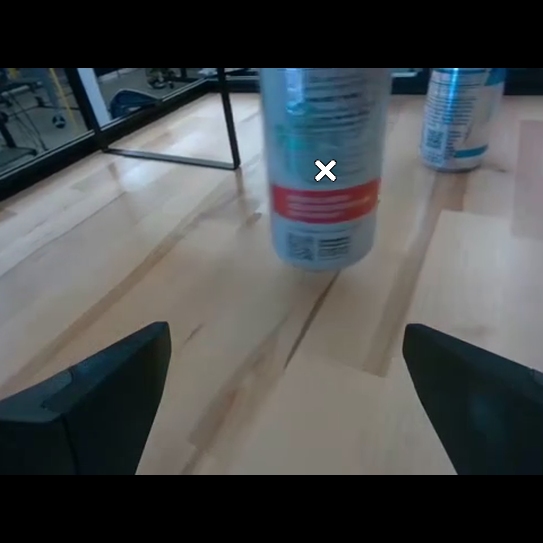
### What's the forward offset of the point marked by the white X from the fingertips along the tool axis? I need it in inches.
3.4

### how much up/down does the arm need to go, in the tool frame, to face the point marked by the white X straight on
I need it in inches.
1.7 up

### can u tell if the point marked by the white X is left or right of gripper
right

